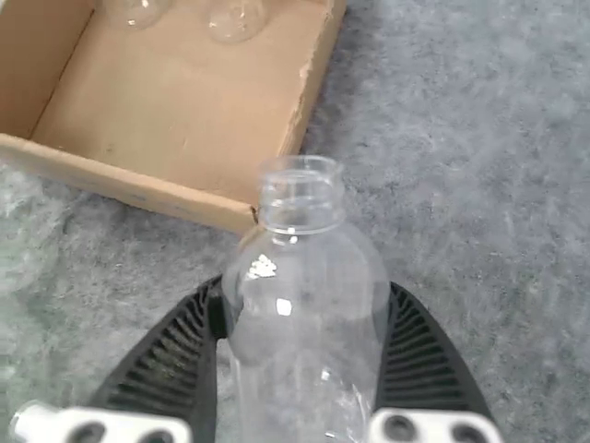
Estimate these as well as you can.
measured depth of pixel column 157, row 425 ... 0.073 m
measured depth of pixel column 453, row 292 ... 0.201 m
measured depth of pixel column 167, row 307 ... 0.209 m
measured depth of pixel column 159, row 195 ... 0.173 m
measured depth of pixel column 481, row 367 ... 0.190 m
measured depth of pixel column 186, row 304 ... 0.112 m
